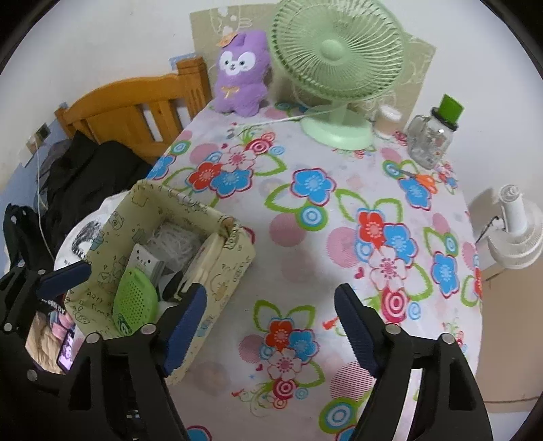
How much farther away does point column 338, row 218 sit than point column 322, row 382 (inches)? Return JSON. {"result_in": 4.3}
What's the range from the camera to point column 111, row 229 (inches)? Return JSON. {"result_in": 7.8}
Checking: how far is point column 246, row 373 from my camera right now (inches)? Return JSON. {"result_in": 8.2}
